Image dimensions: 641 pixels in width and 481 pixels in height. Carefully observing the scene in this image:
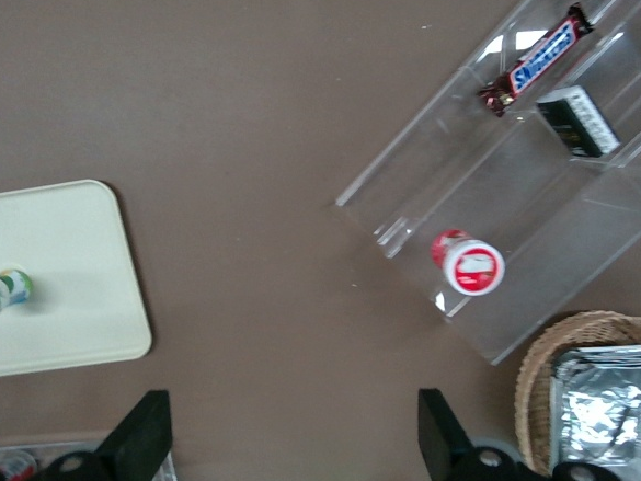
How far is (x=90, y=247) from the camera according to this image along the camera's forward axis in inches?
23.45

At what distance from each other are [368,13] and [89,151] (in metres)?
0.409

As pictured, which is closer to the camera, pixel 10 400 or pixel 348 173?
pixel 348 173

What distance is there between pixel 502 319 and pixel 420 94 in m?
0.335

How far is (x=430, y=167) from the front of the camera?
56.3 centimetres

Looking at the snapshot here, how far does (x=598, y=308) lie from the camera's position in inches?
23.57

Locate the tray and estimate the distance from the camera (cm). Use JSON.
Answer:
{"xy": [78, 301], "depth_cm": 61.3}

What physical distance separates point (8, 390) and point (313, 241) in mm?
533

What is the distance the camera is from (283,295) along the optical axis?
60.6cm

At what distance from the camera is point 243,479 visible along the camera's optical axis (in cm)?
67.2

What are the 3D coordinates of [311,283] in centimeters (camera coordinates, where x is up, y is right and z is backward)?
(-6.1, -1.2, -60.2)

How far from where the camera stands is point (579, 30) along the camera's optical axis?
1.571 feet

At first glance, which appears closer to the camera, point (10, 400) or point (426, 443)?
point (426, 443)

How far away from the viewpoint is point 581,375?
21.52 inches

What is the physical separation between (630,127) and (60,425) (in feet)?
3.045

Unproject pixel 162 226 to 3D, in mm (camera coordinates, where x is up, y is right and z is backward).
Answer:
(20, -220, -590)

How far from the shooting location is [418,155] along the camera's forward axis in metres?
0.560

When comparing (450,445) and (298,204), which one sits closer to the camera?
(450,445)
